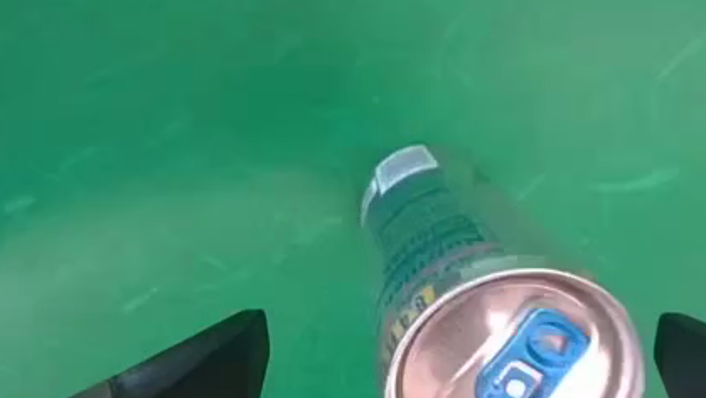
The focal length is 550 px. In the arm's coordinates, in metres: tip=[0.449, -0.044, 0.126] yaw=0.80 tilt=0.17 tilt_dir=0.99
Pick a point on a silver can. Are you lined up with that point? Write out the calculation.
Silver can: pixel (502, 373)
Where the gripper would land: (464, 335)
Gap right in the picture: about 0.007 m
Gap up in the picture: about -0.007 m
Picture right, in the arm's axes = (cos(yaw), sin(yaw)) = (cos(0.80), sin(0.80)) = (0.697, 0.717)
Picture up, in the arm's axes = (-sin(yaw), cos(yaw)) = (-0.717, 0.697)
Move = gap right * picture right + gap up * picture up = 0.007 * (0.697, 0.717) + (-0.007) * (-0.717, 0.697) = (0.010, 0.000) m
New position = tip + move = (0.449, -0.044) + (0.010, 0.000) = (0.459, -0.044) m
Length of the move = sqrt(0.010^2 + 0.000^2) = 0.010 m
Lined up (within 0.02 m)? 0.010 < 0.02, so yes
